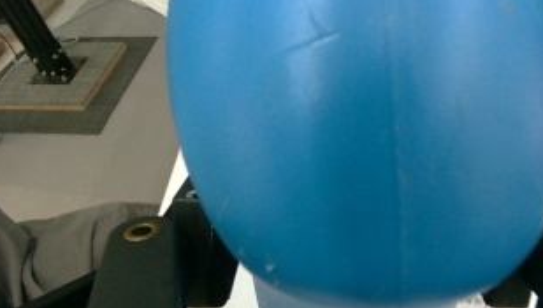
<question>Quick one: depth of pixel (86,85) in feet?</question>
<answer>about 4.9 feet</answer>
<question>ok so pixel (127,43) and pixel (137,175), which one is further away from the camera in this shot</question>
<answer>pixel (127,43)</answer>
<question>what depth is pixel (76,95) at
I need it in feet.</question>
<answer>about 4.8 feet</answer>
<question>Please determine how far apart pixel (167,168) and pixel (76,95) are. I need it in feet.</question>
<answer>about 1.7 feet</answer>
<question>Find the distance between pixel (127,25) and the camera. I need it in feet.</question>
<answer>about 6.0 feet</answer>
